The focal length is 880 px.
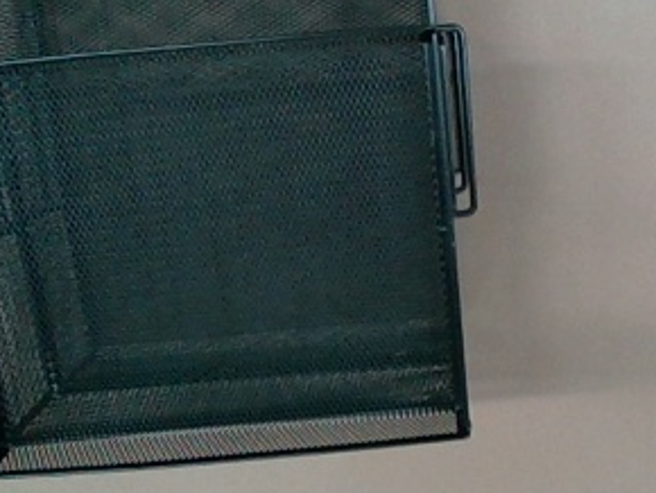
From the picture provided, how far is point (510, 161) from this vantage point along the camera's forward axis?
53.9 centimetres

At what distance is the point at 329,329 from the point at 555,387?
15.5cm

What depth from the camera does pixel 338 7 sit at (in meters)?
0.527

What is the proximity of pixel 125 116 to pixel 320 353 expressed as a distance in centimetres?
18.8

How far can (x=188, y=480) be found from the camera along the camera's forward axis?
616mm

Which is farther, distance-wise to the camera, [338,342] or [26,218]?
[338,342]

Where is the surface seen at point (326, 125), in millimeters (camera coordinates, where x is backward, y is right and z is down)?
(-537, 0, -74)

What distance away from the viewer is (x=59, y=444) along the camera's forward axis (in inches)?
18.28

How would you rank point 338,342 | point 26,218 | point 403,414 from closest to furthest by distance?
point 403,414 → point 26,218 → point 338,342

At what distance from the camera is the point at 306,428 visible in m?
0.447

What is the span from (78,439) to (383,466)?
217 millimetres

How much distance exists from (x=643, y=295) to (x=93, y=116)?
363 millimetres

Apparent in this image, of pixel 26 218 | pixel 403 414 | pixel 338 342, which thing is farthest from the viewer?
pixel 338 342

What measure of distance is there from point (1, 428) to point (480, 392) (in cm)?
28.7

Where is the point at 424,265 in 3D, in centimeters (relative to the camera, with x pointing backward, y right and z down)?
(-55.1, 6.1, 1.2)

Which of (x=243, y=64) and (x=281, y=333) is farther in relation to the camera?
(x=281, y=333)

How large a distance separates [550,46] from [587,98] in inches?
1.55

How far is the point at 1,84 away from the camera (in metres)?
0.499

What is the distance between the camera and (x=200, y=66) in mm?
539

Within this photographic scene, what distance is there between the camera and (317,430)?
445mm

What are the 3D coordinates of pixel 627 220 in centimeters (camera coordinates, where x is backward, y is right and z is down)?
(-53.9, 19.1, -1.6)

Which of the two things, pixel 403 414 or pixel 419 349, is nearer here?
pixel 403 414

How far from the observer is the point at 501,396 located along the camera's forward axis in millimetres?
577
